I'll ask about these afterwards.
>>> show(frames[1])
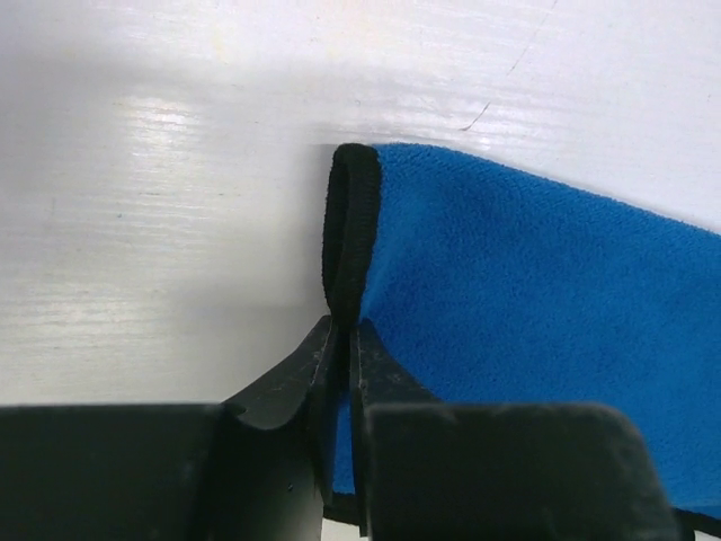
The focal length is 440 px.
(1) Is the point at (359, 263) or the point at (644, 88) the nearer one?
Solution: the point at (359, 263)
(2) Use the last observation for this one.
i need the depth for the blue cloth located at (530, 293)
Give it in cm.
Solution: 15.5 centimetres
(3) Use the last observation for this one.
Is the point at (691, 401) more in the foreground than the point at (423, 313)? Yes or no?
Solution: no
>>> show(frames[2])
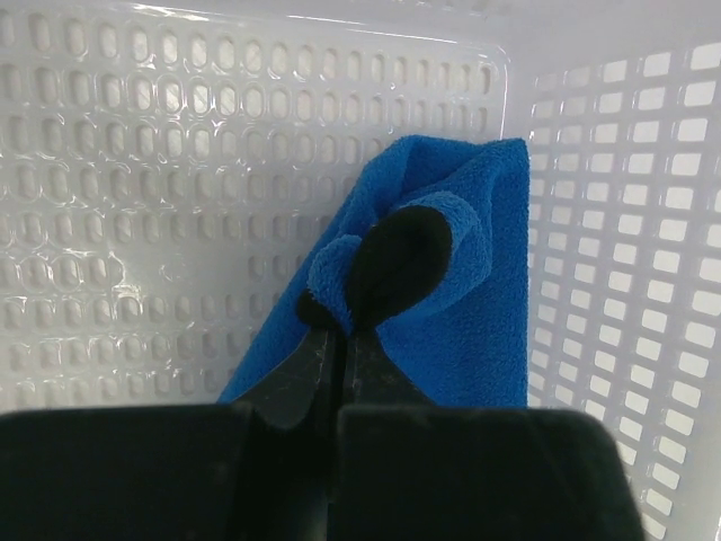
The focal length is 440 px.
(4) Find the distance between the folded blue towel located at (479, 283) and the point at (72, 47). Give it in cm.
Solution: 16.1 centimetres
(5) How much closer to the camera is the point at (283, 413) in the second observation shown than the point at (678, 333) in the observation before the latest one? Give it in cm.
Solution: 10.1 centimetres
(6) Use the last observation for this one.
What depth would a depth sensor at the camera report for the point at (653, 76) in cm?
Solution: 14.0 centimetres
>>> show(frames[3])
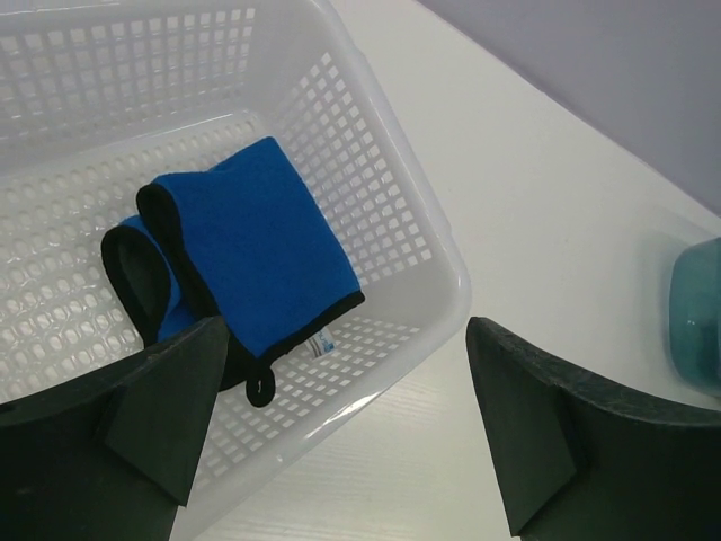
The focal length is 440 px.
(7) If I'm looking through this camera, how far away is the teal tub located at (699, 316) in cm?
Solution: 57.4 centimetres
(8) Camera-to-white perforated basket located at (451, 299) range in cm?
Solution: 30.1 centimetres
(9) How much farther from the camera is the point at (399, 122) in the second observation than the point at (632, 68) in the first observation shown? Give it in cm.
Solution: 3.6 centimetres
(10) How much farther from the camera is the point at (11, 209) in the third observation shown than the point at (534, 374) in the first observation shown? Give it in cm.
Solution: 11.2 centimetres
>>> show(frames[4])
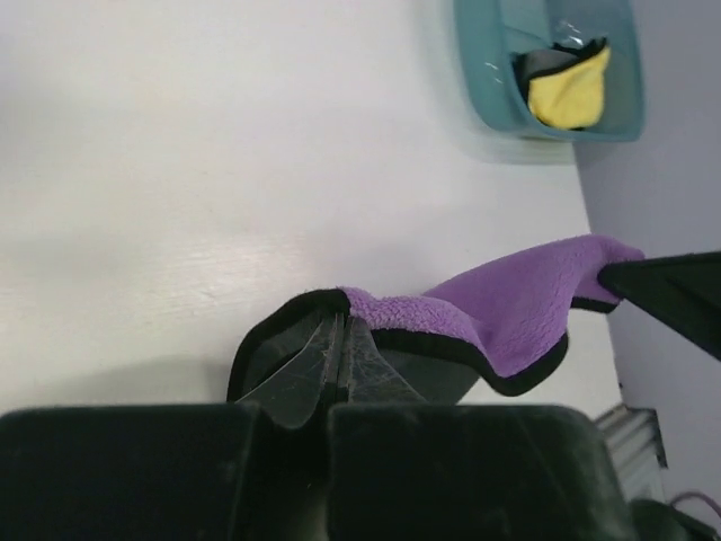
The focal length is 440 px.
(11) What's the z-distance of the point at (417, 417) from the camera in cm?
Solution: 3.3 centimetres
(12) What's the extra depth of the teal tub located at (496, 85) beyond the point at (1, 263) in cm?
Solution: 25.7 centimetres
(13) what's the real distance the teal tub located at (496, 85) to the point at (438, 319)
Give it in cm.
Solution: 41.9 centimetres
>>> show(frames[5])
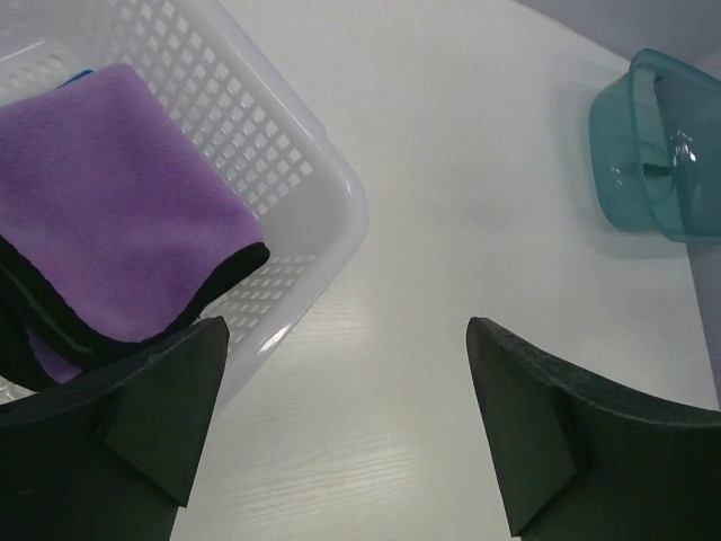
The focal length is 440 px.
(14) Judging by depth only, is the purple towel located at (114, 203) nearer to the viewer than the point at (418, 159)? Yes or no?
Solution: yes
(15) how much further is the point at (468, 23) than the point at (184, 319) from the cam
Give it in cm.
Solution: 27.5 centimetres
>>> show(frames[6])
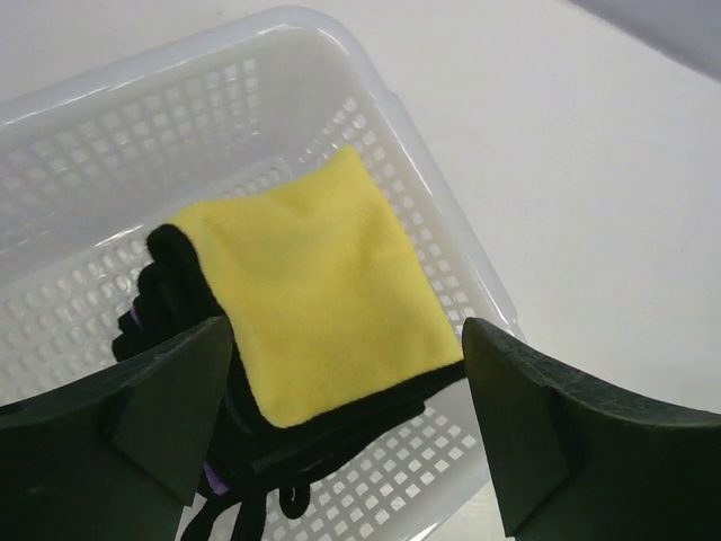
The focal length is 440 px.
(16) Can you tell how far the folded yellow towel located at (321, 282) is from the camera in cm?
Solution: 24.7 centimetres
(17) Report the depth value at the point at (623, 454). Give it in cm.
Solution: 5.9 centimetres
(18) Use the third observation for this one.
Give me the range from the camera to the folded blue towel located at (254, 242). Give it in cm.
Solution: 31.2 centimetres
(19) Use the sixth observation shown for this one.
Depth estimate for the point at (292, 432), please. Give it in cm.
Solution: 24.8 centimetres
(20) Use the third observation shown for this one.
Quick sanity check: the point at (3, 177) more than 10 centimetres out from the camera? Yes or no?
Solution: yes
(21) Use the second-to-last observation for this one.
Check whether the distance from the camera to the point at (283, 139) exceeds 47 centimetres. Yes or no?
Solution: no
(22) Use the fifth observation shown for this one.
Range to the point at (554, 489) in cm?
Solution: 8.4 centimetres
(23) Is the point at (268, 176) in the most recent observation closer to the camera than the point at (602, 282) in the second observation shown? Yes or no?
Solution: no
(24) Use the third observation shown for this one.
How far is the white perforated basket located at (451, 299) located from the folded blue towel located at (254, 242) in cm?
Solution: 14.3 centimetres
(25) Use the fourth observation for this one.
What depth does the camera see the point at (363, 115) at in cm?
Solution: 41.5 centimetres
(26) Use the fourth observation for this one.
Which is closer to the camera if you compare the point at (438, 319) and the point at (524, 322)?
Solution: the point at (438, 319)
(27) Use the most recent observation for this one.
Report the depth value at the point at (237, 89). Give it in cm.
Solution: 23.5 centimetres
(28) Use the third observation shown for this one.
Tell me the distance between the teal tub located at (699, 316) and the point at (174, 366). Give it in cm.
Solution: 67.6 centimetres
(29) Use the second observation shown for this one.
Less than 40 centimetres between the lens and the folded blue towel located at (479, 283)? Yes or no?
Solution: yes
